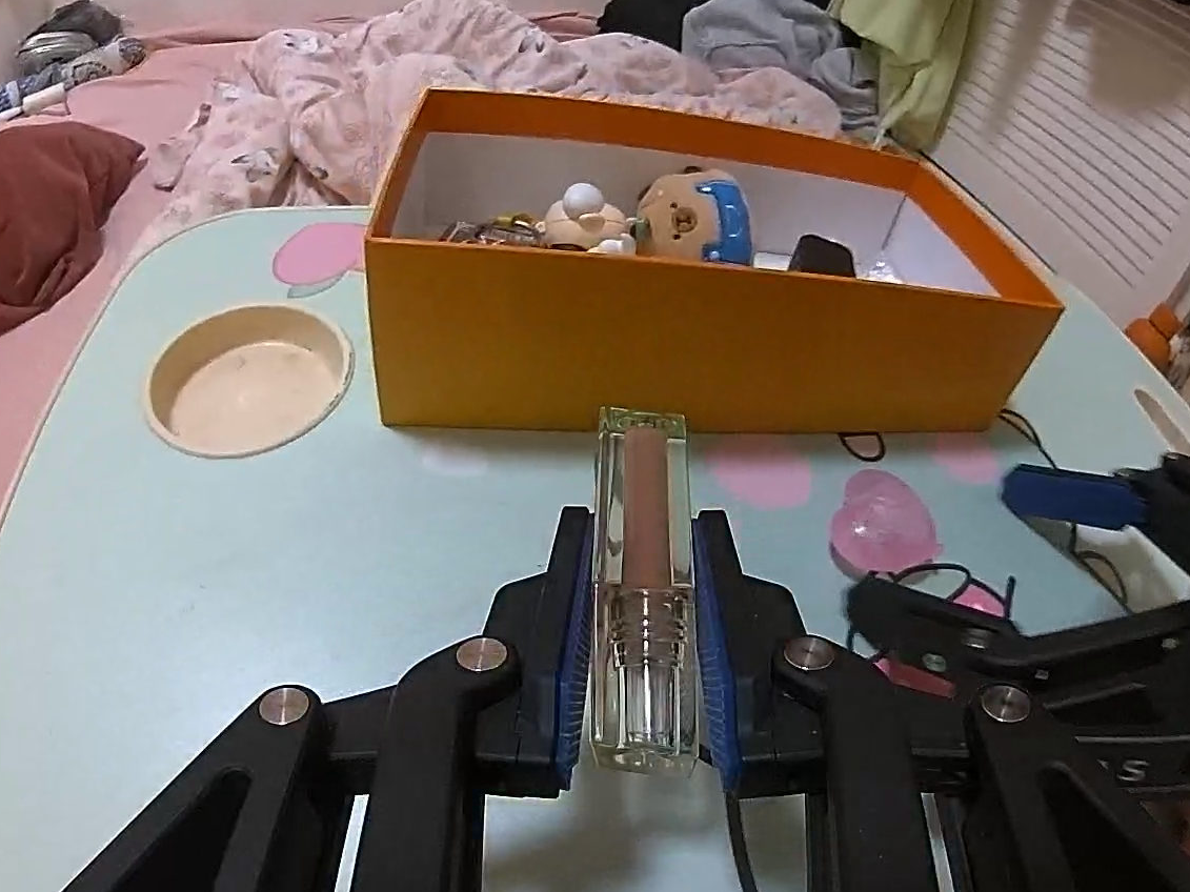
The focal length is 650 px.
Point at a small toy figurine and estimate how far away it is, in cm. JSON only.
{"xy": [696, 214], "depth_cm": 26.6}
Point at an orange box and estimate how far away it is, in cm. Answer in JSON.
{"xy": [515, 338], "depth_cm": 17.6}
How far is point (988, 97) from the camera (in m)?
0.908
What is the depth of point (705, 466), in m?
0.208
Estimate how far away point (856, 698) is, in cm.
6.7
